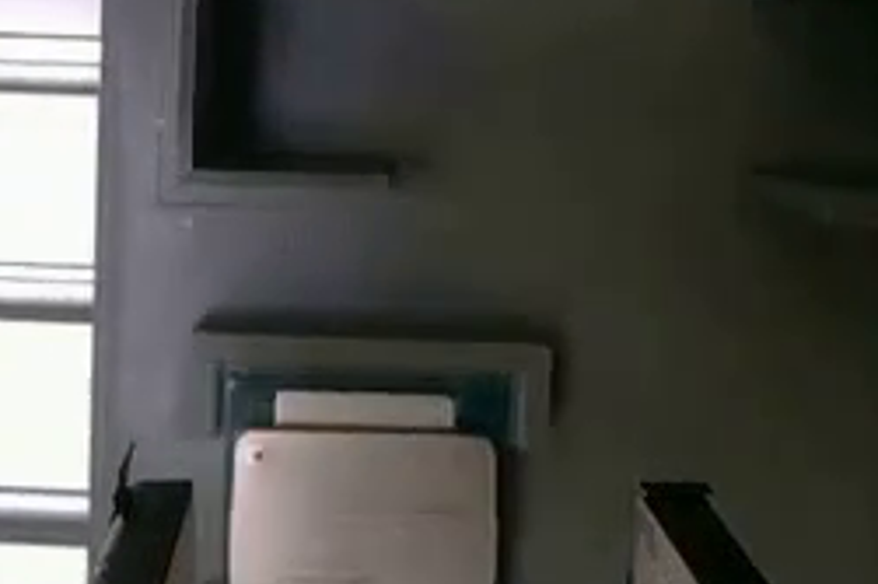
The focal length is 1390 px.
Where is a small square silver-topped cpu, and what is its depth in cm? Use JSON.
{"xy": [362, 529], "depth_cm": 21.8}
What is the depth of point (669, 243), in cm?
23.0
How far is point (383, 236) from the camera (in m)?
0.231
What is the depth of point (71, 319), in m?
0.240
